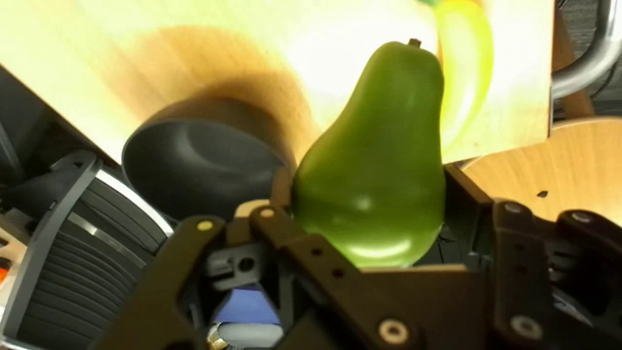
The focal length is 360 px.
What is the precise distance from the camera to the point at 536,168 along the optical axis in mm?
503

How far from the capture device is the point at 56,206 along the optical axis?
1.089 meters

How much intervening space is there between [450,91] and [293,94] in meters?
0.136

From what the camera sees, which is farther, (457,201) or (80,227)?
(80,227)

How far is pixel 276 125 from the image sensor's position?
34.5 centimetres

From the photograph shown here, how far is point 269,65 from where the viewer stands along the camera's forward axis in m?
0.313

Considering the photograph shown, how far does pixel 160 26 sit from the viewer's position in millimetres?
297

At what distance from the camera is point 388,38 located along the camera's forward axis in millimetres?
283

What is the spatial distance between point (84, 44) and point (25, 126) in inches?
44.71

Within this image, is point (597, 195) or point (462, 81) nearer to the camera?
point (462, 81)

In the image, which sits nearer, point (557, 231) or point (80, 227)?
point (557, 231)

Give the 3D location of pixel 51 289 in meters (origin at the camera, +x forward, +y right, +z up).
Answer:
(0.989, -0.723, -0.312)

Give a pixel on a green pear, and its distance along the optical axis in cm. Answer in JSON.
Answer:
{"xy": [376, 161], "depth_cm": 13.6}

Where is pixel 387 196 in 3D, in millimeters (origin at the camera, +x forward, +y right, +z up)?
(134, 28, -7)

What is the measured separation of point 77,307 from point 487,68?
121.0cm

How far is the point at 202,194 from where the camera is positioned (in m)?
0.395

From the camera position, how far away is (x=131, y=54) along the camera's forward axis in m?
0.319

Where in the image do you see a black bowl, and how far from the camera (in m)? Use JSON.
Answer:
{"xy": [208, 161], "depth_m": 0.406}

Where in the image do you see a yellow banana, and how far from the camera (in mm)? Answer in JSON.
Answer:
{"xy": [469, 72], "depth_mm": 273}

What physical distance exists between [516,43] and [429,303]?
0.264 m
